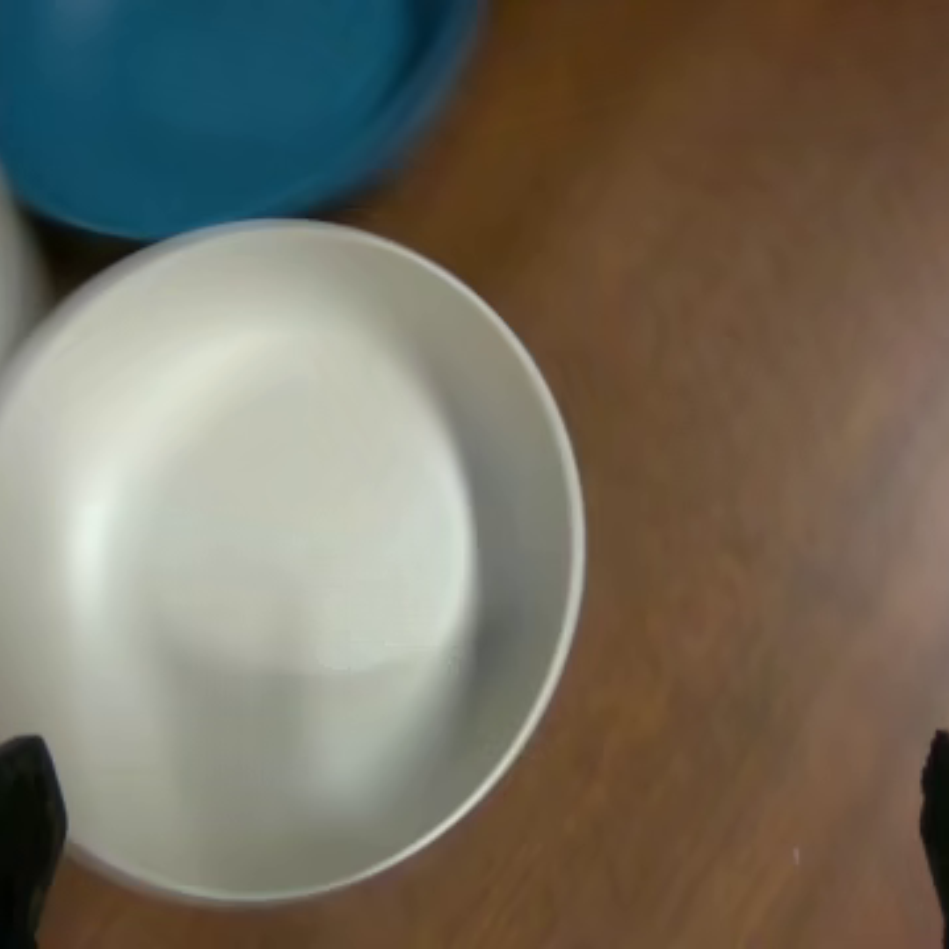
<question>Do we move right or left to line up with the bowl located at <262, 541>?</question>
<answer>Left, no doubt.</answer>
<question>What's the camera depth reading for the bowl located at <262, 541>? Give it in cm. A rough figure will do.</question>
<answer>Depth: 30 cm.</answer>
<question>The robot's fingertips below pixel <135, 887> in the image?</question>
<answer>No.</answer>
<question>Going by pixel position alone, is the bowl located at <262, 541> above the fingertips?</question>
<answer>Yes.</answer>
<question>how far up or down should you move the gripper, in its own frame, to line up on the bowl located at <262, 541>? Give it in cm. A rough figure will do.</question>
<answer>Shift 7 cm down.</answer>
